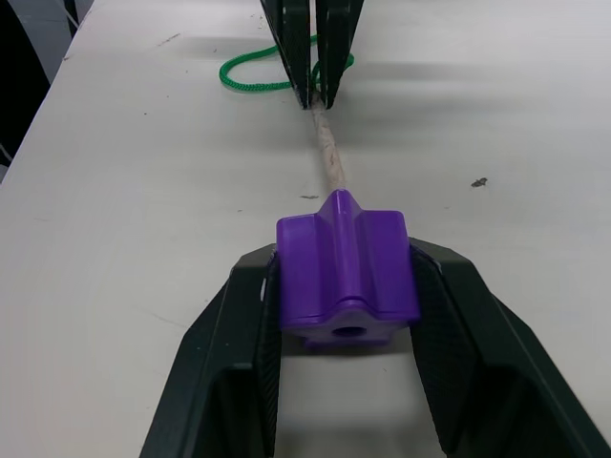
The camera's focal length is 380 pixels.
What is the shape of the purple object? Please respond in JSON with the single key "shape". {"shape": "star"}
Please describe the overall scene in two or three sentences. A dark gripper in the foreground holds a purple, star-shaped piece with a hole in it above a white surface. At the top of the view, a second pair of dark jaws grips the pale, stiff end of a green cord, which points towards the purple piece.
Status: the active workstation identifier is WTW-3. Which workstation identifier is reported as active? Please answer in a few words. WTW-3
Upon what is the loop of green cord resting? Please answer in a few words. The white surface
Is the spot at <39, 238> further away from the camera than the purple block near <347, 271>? Yes
